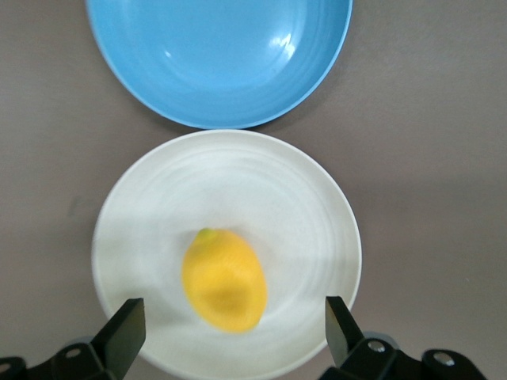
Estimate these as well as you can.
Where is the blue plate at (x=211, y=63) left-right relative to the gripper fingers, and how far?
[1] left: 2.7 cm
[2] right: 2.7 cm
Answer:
1
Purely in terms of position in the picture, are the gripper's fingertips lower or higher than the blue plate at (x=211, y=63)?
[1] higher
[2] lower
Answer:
2
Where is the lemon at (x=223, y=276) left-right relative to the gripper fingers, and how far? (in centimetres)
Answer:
Left: 1.5 cm
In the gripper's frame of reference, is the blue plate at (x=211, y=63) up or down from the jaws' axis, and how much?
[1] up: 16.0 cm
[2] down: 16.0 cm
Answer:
1
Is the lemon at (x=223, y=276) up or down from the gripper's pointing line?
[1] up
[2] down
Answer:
2
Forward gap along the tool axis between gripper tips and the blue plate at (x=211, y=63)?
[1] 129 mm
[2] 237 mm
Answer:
1
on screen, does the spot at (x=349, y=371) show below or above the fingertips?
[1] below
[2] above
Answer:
1
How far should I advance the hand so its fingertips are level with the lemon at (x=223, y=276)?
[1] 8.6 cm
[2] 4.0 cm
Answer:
1
